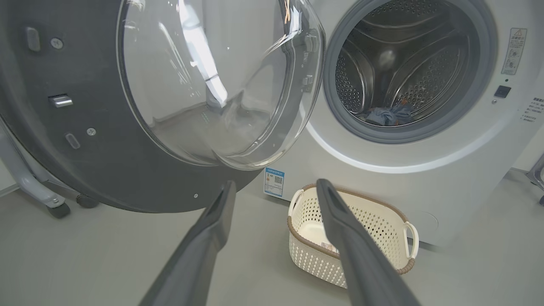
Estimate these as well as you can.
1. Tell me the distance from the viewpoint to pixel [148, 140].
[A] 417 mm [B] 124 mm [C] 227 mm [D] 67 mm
[C]
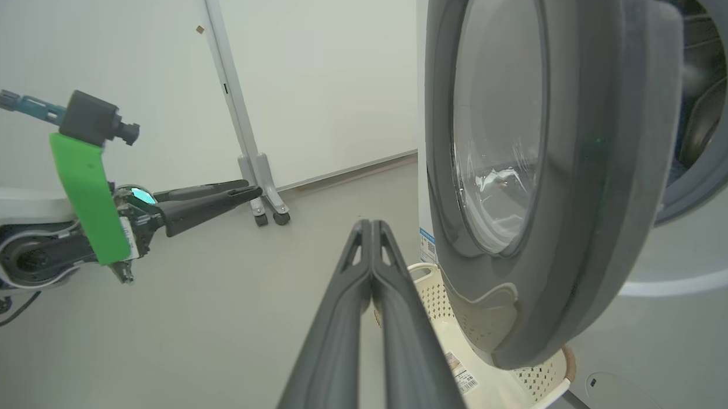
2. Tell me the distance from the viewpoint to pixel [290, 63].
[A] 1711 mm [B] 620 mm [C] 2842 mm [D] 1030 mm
[D]
